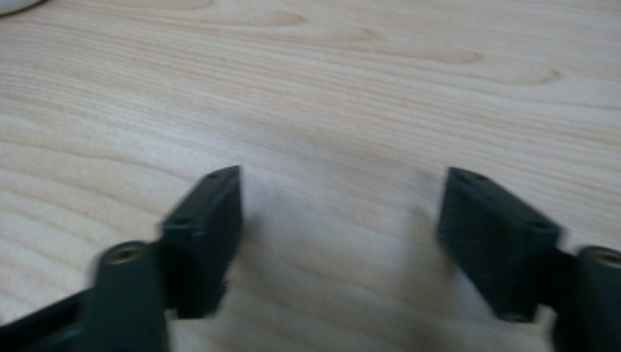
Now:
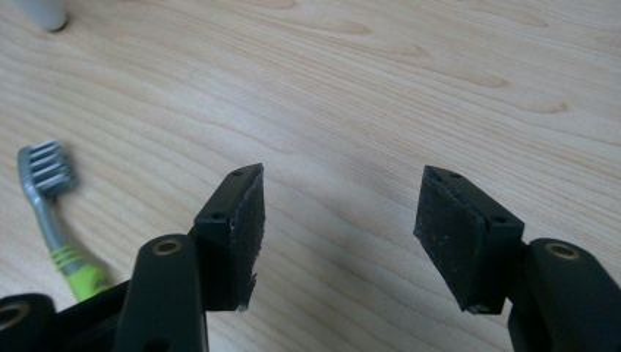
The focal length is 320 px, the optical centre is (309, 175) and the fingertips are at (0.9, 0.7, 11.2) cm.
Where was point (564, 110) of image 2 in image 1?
[557, 78]
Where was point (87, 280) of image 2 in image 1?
out of view
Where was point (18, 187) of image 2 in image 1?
out of view
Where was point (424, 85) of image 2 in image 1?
[380, 72]
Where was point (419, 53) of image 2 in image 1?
[369, 36]
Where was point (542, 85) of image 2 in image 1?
[524, 54]
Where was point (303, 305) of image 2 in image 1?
out of view
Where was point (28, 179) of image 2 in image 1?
out of view
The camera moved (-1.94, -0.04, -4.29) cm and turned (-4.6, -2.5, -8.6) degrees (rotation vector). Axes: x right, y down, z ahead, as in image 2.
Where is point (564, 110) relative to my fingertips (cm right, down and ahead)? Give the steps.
In image 1: (557, 78)
Lens distortion: small
Without the rotation = (557, 78) rotated by (4.6, 2.5, 8.6) degrees = (601, 87)
Disparity in x = 601 − 564 = 37 px
Pixels from centre = 601 − 309 = 292 px
Depth = (focal length × move right − pixels from centre × move ahead) ÷ disparity = (320 × (-1.94) − 292 × (-4.29)) ÷ 37 = (-620.8 − (-1252.68)) ÷ 37 = 631.88 ÷ 37 = 17.1 cm
Right of the camera ≈ 13.8 cm
Down from the camera ≈ -3.5 cm
Offset = (right, down, depth) − fingertips = (13.8, -3.5, 17.1) − (0.9, 0.7, 11.2) = (12.9, -4.2, 5.9) cm
If I closed now, would that point be between the fingertips? no
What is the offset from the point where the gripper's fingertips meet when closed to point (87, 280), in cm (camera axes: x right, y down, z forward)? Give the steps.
In image 1: out of view, so can't triangulate
Depth by eye ≈ 12.4 cm
Right of the camera = (x − centre x) × depth ÷ focal length = (87 − 309) × 12.4 ÷ 320 = -8.6 cm
Down from the camera = (y − centre y) × depth ÷ focal length = (280 − 175) × 12.4 ÷ 320 = 4.1 cm
Offset = (right, down, depth) − fingertips = (-8.6, 4.1, 12.4) − (0.9, 0.7, 11.2) = (-9.5, 3.4, 1.2) cm
If I closed now, would that point be between the fingertips? no
